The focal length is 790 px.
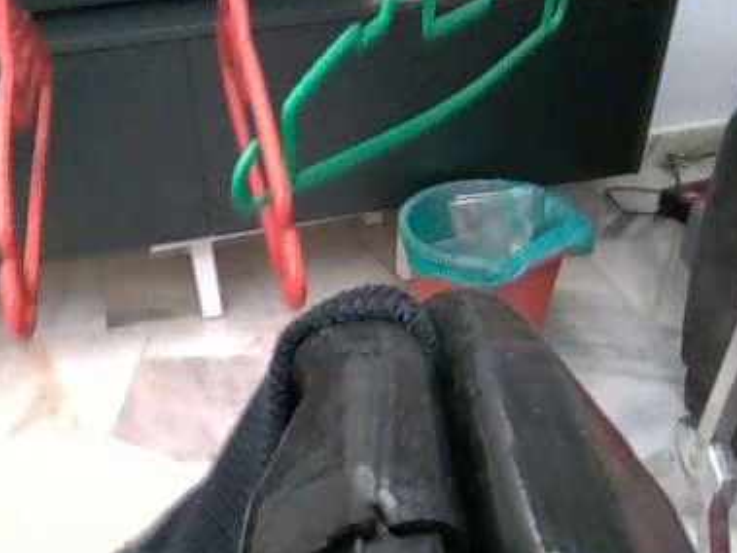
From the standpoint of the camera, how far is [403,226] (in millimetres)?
1188

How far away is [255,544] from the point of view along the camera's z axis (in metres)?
0.066

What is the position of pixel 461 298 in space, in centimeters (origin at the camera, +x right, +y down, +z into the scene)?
(1.1, 0.3, 9.3)

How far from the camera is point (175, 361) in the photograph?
4.394 feet

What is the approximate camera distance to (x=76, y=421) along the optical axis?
1.213 m

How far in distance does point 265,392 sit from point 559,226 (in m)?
1.148

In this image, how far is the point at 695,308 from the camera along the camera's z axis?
1.136 m

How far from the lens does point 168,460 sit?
114.0 centimetres

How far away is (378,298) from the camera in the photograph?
0.089 meters

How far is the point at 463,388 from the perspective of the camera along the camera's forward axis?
7.5 cm

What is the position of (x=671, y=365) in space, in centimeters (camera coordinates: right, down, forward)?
(48.2, 14.3, 129.8)

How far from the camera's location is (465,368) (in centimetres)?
7.7

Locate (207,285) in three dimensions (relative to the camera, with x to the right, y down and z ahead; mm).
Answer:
(-288, 15, 1396)
